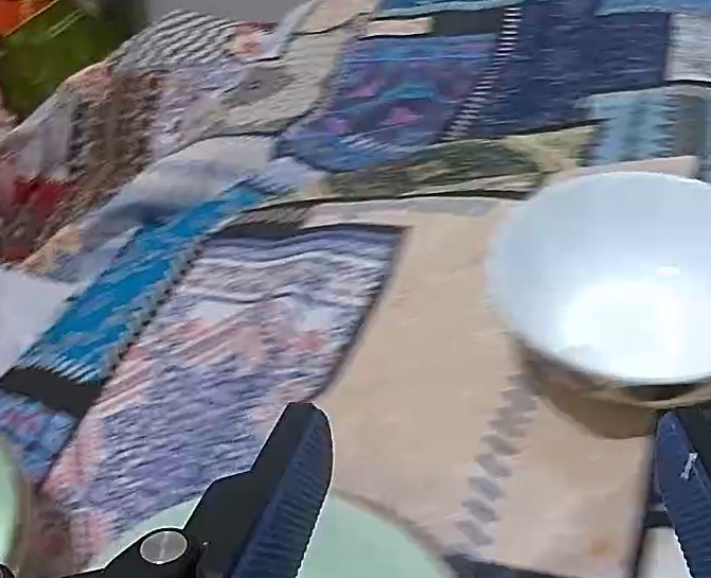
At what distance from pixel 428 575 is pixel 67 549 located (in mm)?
220

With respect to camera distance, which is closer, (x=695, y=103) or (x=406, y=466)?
(x=406, y=466)

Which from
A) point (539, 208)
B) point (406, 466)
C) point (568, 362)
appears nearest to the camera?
point (568, 362)

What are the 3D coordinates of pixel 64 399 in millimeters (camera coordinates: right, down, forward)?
(-203, 75, 417)

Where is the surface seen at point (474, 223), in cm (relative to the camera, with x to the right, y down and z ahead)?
(7.0, -3.9, 38.3)

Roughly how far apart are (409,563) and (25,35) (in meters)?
1.64

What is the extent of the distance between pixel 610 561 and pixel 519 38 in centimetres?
59.6

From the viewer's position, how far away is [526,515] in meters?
0.24

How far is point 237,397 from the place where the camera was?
360 millimetres

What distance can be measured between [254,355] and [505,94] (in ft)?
1.28

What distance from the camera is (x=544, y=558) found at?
23.1cm

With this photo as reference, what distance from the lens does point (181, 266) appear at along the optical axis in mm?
482

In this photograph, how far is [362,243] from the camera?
0.41 meters

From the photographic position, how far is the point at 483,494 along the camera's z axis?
0.26 meters

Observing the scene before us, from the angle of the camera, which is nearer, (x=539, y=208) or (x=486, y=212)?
(x=539, y=208)

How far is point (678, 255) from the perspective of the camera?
31.3 cm

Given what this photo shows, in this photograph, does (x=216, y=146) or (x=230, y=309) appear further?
(x=216, y=146)

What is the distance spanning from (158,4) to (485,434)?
181.3cm

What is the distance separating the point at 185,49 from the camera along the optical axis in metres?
1.01

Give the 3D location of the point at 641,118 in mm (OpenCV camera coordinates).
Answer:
(222, -135, 468)

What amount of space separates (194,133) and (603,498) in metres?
0.66

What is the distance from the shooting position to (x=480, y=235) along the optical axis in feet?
1.23

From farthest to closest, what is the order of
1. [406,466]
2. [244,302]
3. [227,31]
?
[227,31], [244,302], [406,466]
